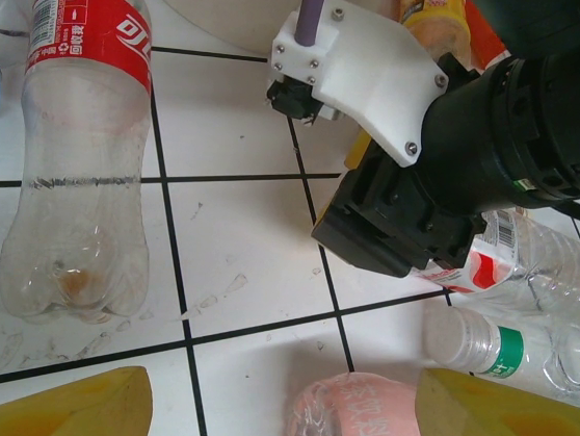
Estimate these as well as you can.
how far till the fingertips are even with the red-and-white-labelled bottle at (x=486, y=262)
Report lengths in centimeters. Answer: 15.9 cm
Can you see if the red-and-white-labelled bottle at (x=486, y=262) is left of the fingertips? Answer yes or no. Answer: no
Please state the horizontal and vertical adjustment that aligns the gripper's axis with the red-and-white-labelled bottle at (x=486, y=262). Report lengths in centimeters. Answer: right: 13.1 cm; down: 5.8 cm
